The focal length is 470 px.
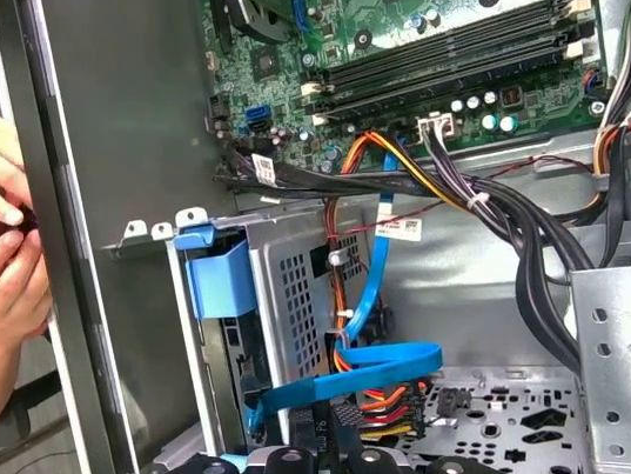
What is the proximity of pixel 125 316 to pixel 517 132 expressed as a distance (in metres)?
0.235

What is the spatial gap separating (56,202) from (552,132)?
0.851 ft

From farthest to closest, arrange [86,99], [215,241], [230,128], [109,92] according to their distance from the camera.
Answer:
[230,128] → [109,92] → [86,99] → [215,241]

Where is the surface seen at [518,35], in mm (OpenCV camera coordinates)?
(109, -108, 255)

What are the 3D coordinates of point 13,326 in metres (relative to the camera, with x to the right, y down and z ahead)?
(-0.302, 0.089, 0.448)

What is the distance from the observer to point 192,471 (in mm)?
105

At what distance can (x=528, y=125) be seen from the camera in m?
0.265

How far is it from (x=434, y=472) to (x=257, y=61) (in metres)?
0.293

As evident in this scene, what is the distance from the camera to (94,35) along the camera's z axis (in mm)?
241

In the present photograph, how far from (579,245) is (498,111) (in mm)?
100

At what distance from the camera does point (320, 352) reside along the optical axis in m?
0.243

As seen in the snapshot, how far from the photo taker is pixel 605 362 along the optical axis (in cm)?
13.4

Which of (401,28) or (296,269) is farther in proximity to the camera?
(401,28)

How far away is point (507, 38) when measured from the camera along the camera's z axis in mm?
257

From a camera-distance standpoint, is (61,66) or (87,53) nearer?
(61,66)

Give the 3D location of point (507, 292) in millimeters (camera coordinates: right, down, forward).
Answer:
(120, 35, 297)

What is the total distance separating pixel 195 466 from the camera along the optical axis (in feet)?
0.352

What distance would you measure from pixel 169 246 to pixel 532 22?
0.720 feet

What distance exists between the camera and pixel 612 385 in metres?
0.134

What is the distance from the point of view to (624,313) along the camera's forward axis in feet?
0.429

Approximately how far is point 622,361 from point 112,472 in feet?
0.715

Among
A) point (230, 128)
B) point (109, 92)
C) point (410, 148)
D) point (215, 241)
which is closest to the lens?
point (215, 241)

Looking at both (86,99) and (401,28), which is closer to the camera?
(86,99)
